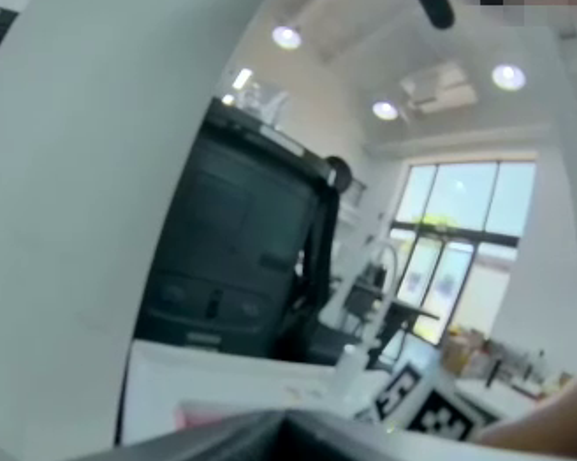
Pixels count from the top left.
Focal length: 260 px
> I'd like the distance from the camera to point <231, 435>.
approx. 0.07 metres
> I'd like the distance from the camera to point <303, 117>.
approx. 6.34 metres
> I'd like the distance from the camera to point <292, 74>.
approx. 5.95 metres
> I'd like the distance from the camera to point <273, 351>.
approx. 0.82 metres
